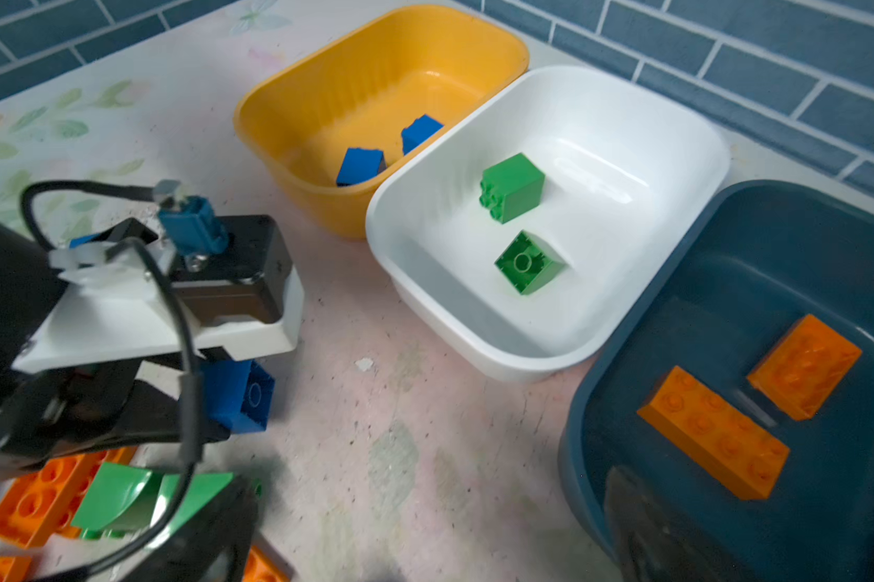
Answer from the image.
If the gripper visits the orange studded plastic brick at (25, 520) and then comes home, is the outward part of the trip rightward as seen from the wrist camera?
A) yes
B) no
B
Hit the orange studded plastic brick at (25, 520) from its left side, as seen in the image: would it move toward the picture's middle?
A) no
B) yes
B
